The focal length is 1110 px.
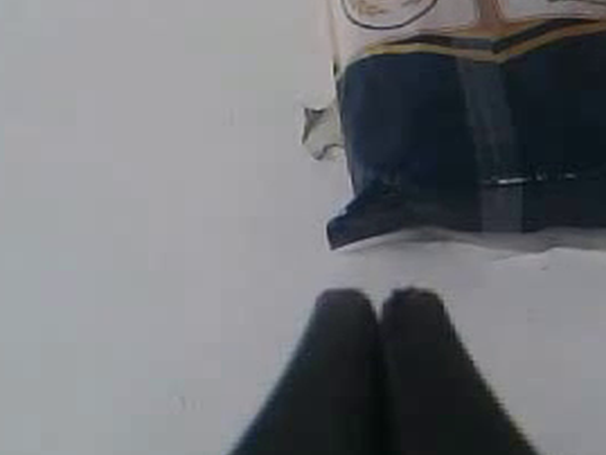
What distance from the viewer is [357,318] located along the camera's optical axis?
10.9 centimetres

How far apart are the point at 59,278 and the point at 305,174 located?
0.070 m

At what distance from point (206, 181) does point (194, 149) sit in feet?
0.041

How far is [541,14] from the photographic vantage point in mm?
295

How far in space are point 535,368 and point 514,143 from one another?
0.054m

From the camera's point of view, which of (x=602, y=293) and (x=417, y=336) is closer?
(x=417, y=336)

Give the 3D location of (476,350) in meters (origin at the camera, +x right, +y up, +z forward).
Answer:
(0.041, -0.029, 0.269)

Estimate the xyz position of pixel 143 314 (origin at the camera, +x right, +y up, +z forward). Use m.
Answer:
(-0.040, -0.021, 0.287)

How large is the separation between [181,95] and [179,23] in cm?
3.4

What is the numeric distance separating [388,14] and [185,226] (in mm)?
80

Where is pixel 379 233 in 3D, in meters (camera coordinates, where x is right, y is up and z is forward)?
(0.019, -0.001, 0.282)

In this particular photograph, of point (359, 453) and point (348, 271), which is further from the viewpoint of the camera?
point (348, 271)

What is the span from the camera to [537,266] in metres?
0.282

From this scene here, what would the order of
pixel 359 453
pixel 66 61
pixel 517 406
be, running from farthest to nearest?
pixel 66 61 > pixel 517 406 > pixel 359 453

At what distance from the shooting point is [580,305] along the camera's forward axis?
274 mm

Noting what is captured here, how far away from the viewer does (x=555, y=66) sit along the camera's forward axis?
0.930 ft

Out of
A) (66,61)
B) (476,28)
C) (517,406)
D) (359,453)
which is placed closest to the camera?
(359,453)

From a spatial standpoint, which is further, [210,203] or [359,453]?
[210,203]

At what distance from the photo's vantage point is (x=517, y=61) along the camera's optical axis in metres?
0.286

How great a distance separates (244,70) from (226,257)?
70 millimetres

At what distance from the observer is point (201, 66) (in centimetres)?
34.1

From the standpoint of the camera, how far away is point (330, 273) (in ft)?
0.945

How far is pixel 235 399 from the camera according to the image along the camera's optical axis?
0.269 m
